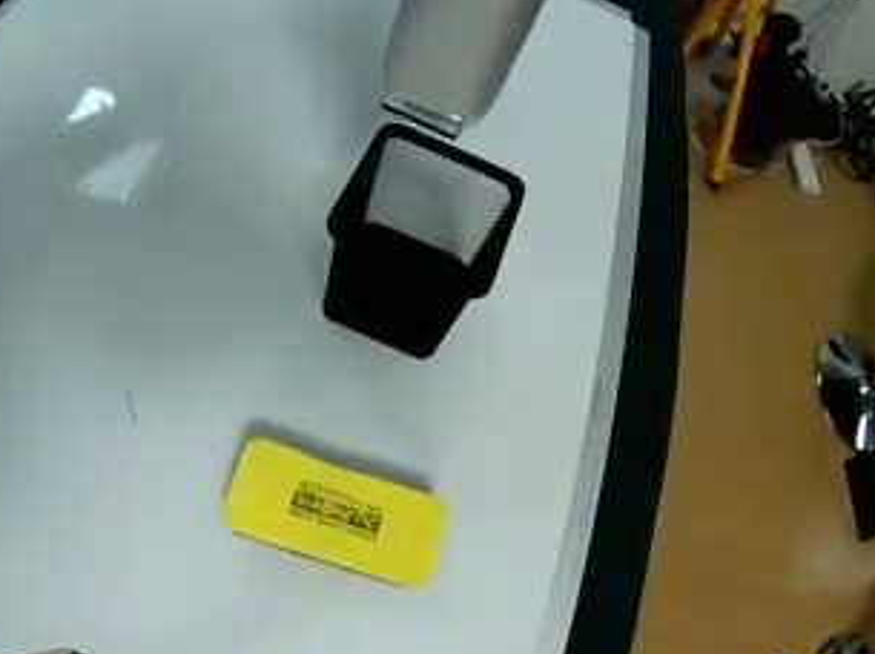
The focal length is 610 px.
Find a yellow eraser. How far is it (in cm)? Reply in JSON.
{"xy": [342, 517], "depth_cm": 29.5}
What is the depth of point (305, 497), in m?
0.29
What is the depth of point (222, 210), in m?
0.35
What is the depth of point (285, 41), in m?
0.40
